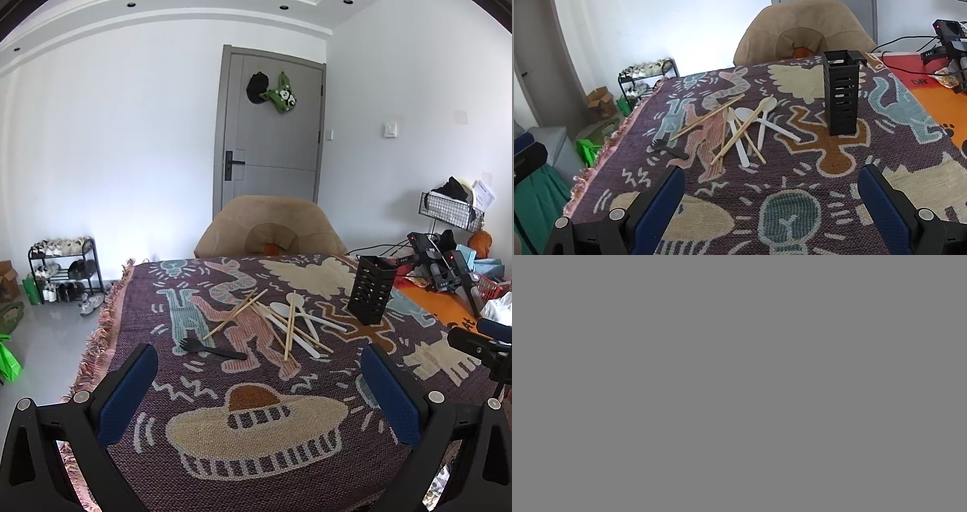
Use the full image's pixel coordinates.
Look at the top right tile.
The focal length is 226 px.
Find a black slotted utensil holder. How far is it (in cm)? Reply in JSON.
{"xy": [840, 92], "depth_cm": 32.6}
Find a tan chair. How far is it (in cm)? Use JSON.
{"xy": [804, 29], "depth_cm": 84.8}
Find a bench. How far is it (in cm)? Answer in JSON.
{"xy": [947, 191], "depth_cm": 21.4}
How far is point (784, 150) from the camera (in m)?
0.358
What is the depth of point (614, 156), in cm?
40.3
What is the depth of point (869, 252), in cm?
18.7
